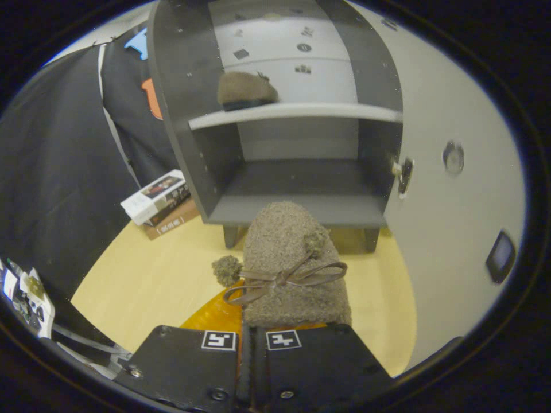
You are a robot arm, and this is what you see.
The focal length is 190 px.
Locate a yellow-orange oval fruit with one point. The camera can't see the yellow-orange oval fruit from here.
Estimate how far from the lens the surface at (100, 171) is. Roughly 61.5 cm from the viewpoint.
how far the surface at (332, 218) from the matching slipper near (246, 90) Approximately 30.5 cm.
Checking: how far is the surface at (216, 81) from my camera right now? About 32.4 cm from the camera.
